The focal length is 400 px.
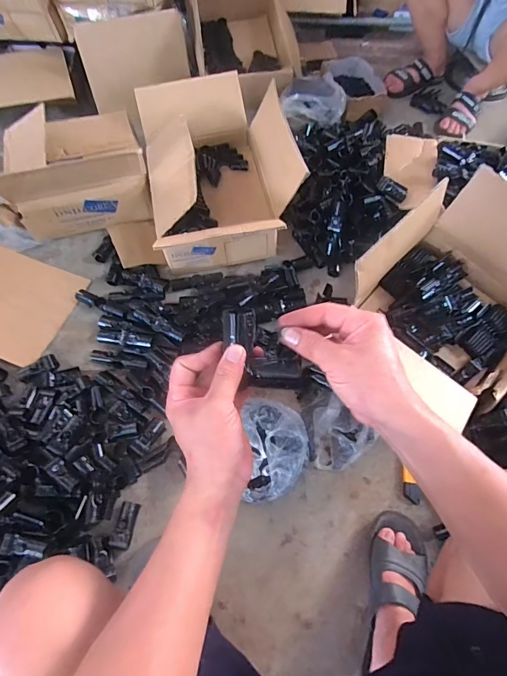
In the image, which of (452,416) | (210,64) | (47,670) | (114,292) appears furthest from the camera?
(210,64)

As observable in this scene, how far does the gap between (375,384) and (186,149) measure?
811 millimetres

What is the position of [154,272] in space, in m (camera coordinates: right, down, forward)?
(-0.247, -0.162, 1.000)

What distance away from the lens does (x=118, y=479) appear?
77.3 centimetres

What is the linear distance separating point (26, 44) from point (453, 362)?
1.641 meters

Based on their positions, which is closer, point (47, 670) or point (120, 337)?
point (47, 670)

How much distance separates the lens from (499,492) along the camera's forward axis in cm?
32.5

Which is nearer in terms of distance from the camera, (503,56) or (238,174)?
(238,174)

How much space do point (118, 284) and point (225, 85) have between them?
58.1 cm

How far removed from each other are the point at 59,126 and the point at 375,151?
0.837 meters

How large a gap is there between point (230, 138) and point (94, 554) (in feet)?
3.313

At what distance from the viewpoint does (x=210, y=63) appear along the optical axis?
137.7 centimetres

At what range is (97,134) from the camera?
1073 millimetres

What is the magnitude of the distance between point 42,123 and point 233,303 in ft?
2.235

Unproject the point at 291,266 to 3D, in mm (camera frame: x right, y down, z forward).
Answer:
(94, -178, 1002)

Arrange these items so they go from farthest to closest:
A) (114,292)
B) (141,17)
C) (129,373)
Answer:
(141,17)
(114,292)
(129,373)

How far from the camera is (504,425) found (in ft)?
2.595

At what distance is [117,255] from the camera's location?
99.1 centimetres

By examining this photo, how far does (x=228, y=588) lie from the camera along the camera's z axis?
721 mm

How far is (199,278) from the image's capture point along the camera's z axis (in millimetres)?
989

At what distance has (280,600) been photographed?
719 millimetres

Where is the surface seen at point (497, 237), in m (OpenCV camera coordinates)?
(0.529, -0.218, 0.874)

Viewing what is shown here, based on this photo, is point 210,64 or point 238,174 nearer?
point 238,174
